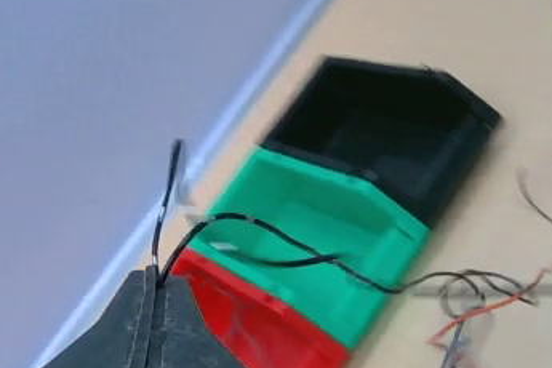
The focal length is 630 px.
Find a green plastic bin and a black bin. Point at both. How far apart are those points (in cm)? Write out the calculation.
Green plastic bin: at (330, 210), depth ≈ 60.3 cm
Black bin: at (408, 130), depth ≈ 61.9 cm
Difference in the image plane ≈ 11.4 cm
Depth difference = 61.9 - 60.3 = 1.6 cm
Total distance = √(difference in the image plane² + depth difference²) = √(11.4² + 1.6²) = 11.5 cm
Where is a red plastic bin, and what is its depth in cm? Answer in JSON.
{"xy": [287, 351], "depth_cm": 55.8}
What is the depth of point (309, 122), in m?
0.64
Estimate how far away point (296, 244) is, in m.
0.62
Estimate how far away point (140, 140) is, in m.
0.75
